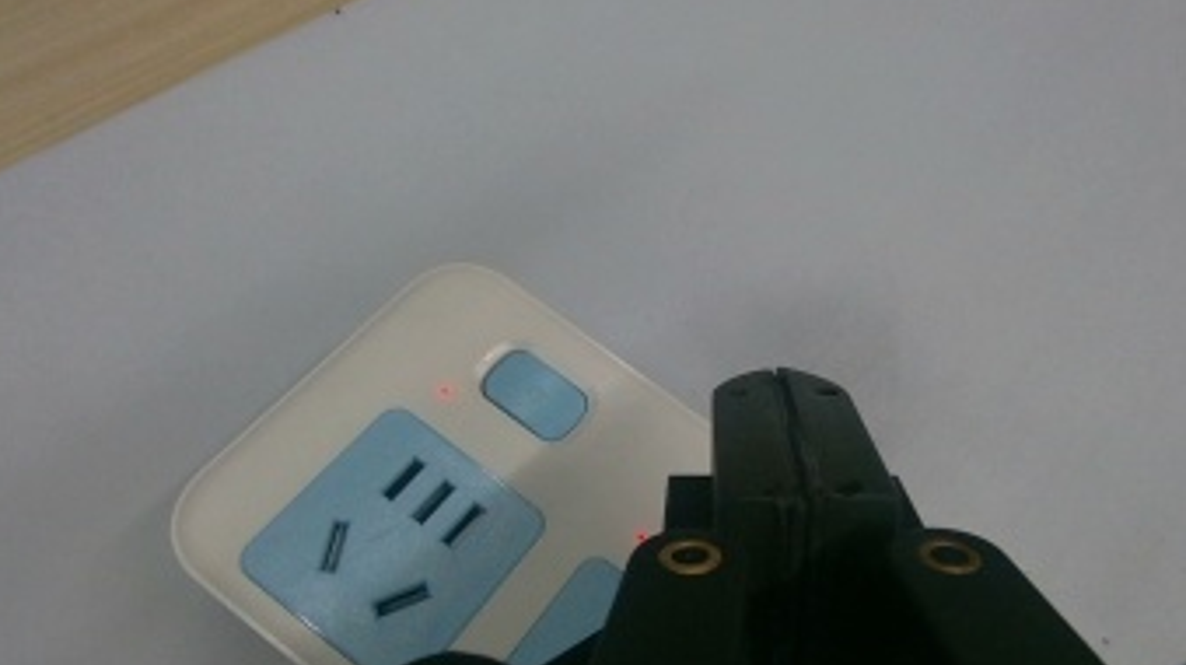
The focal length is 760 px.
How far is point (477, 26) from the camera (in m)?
0.210
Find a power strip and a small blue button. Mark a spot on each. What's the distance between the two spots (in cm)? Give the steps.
Power strip: at (418, 516), depth ≈ 12.2 cm
Small blue button: at (526, 386), depth ≈ 13.6 cm
Gap in the image plane ≈ 2.5 cm
Depth gap = 13.6 − 12.2 = 1.4 cm
Total distance = √(gap in the image plane² + depth gap²) = √(2.5² + 1.4²) = 2.9 cm
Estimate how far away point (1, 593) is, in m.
0.132
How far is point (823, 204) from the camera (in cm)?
20.4
